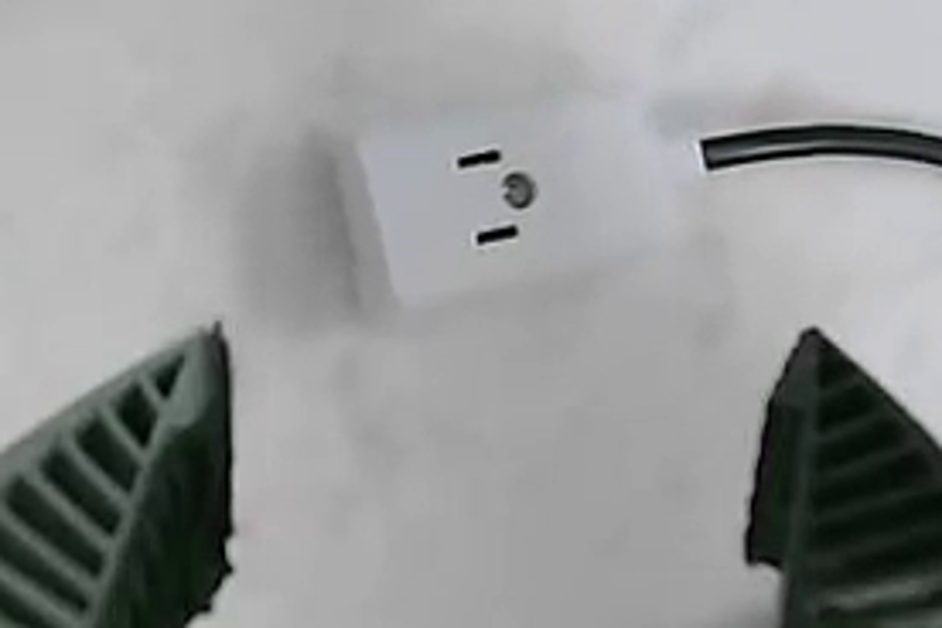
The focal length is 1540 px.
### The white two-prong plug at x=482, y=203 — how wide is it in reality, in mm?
About 28 mm.

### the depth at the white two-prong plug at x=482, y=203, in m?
About 0.252 m.

